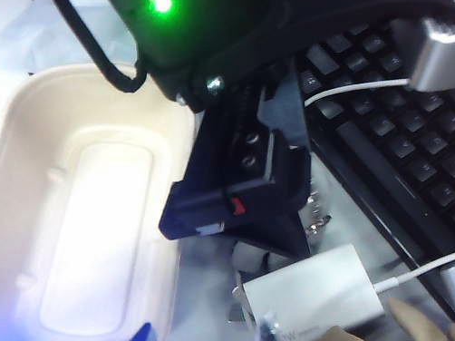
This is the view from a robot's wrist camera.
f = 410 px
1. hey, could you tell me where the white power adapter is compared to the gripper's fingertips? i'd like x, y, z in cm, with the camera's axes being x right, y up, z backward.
(5.3, -3.1, -12.8)
